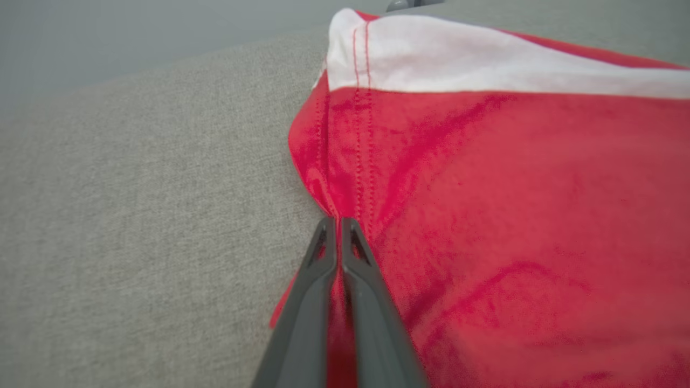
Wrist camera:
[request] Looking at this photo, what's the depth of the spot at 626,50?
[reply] 159 millimeters
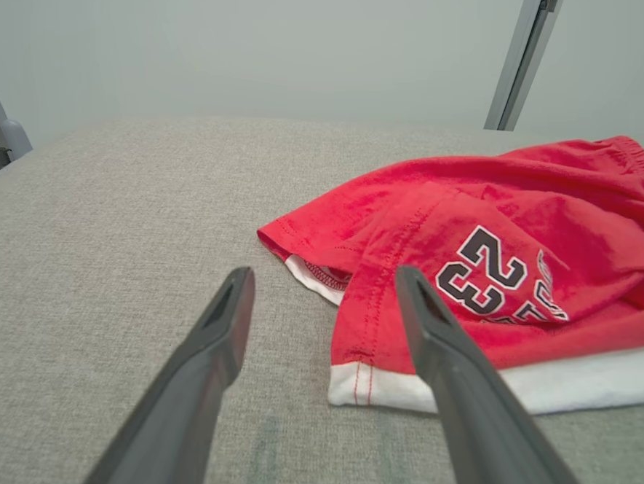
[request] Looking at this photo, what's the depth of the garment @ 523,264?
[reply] 164 millimeters
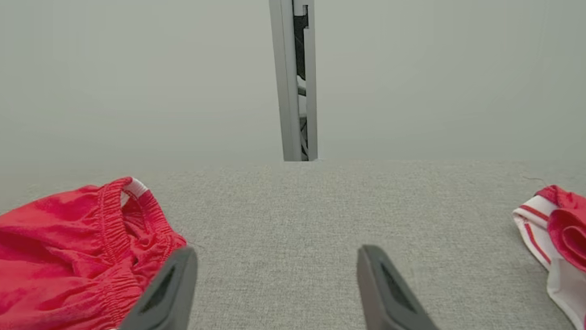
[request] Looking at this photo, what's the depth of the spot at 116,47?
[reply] 704 millimeters
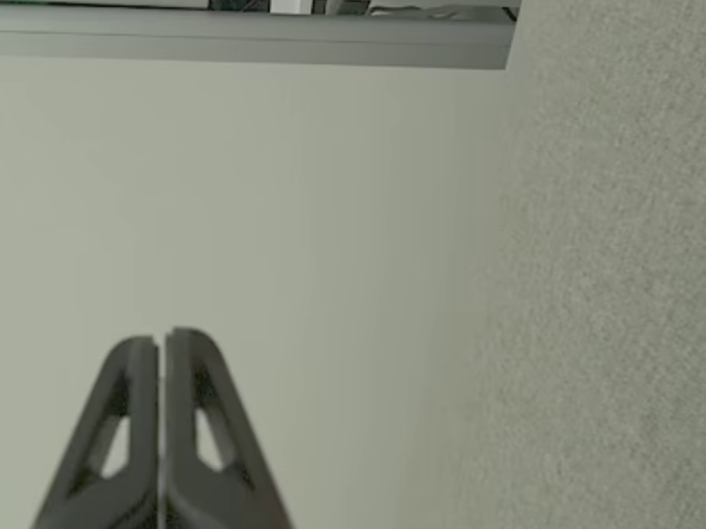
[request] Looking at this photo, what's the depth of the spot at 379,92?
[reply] 703 millimeters
